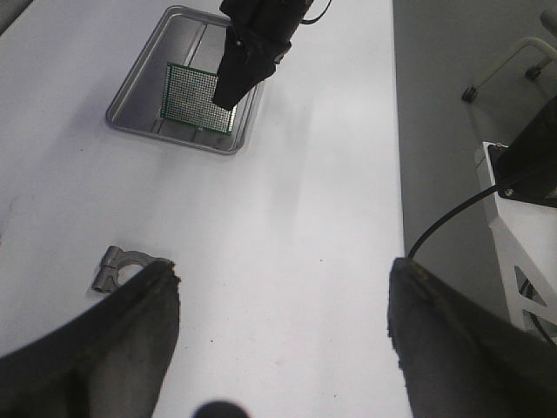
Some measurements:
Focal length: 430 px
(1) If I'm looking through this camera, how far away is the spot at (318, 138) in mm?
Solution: 496 millimeters.
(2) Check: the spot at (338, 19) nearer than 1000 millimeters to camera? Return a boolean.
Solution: True
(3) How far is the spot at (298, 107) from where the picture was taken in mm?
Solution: It's roughly 521 millimeters from the lens.
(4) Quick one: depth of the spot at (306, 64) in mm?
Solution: Roughly 574 millimeters from the viewpoint.
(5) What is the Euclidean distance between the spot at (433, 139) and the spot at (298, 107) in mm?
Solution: Just about 1452 millimeters.
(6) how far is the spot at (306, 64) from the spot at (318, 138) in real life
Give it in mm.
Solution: approx 133 millimeters
